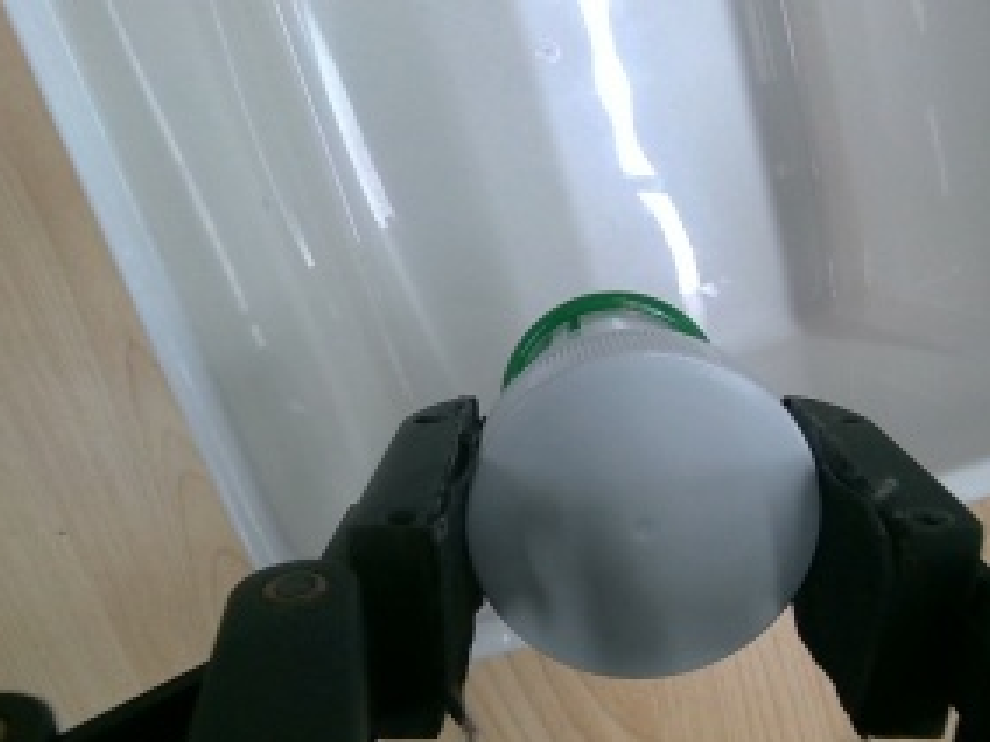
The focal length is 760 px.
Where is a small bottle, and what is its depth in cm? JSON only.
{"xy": [645, 509], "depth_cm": 8.5}
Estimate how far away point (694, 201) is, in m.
0.247
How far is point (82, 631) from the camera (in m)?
0.264
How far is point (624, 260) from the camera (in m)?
0.249
